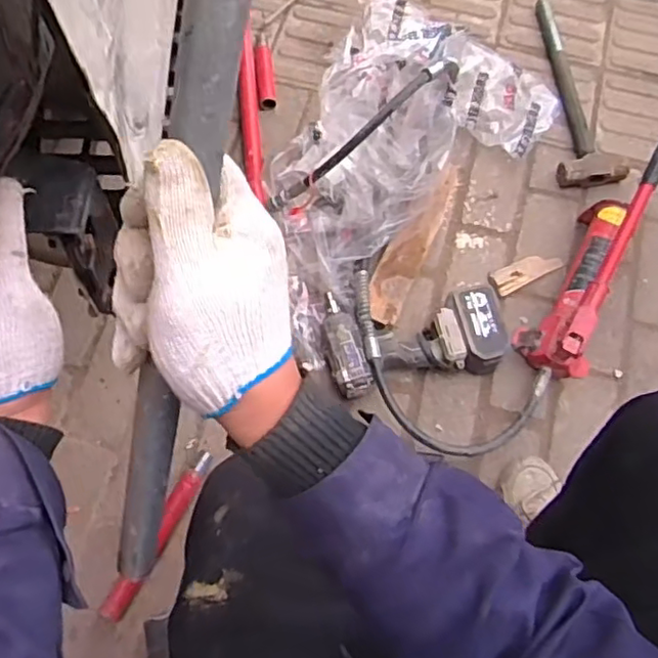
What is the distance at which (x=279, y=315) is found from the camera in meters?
0.329

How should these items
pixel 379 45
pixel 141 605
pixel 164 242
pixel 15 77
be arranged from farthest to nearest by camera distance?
pixel 379 45 → pixel 141 605 → pixel 15 77 → pixel 164 242

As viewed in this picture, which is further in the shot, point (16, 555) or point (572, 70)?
point (572, 70)

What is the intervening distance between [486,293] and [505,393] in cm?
15.3

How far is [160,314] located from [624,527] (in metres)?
0.373

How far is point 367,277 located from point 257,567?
514mm

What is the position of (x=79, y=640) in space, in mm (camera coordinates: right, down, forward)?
(-336, 419, 889)

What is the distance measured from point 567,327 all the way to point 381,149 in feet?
1.283

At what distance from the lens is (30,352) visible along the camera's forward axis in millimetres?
371

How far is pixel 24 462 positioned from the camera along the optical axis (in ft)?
1.212

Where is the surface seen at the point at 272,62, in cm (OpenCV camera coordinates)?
(-10.1, -47.9, 117.8)

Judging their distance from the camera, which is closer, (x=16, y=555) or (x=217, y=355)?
(x=217, y=355)

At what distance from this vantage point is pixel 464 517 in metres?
0.363

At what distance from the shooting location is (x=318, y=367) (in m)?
0.996

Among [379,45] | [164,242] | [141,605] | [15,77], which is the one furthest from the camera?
[379,45]

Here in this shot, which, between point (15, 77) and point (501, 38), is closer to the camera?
point (15, 77)

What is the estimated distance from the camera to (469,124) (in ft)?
3.653

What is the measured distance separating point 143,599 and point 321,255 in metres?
0.543

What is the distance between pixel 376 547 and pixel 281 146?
84.0 centimetres

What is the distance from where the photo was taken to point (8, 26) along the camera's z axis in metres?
0.312

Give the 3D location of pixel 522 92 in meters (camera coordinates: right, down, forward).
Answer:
(0.340, -0.415, 1.137)

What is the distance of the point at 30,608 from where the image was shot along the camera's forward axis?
355 millimetres

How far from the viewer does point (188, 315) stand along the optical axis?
0.294 meters
